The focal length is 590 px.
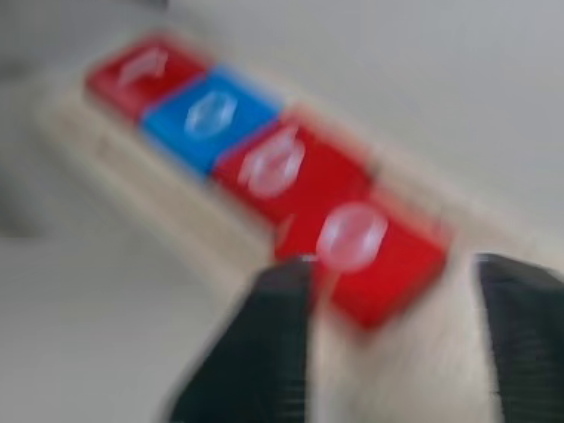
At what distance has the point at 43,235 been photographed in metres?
0.16

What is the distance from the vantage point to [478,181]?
0.15m

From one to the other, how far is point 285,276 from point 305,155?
0.209 feet

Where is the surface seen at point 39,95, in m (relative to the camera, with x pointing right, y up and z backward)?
(-0.079, 0.038, -0.200)

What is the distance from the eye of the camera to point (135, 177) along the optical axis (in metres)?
0.16

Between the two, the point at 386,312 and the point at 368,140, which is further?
the point at 368,140

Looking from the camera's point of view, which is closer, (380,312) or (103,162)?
(380,312)

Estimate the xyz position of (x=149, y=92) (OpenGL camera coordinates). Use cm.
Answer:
(-3.8, 3.4, -17.4)

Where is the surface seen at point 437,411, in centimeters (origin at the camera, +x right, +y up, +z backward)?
(2.9, -3.8, -10.8)

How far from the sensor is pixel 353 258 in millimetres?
124

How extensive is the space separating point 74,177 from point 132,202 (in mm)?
23

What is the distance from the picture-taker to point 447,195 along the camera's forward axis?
0.475 feet

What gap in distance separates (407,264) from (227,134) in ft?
0.20

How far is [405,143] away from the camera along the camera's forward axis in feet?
0.53

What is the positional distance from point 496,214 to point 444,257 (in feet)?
0.07

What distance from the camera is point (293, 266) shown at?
0.308 feet

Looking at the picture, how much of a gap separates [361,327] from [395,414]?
19 mm

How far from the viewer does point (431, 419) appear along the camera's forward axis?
10.8 centimetres

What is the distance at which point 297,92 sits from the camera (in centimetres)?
18.5

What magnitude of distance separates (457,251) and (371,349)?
0.03 metres

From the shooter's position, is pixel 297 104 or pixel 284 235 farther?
pixel 297 104
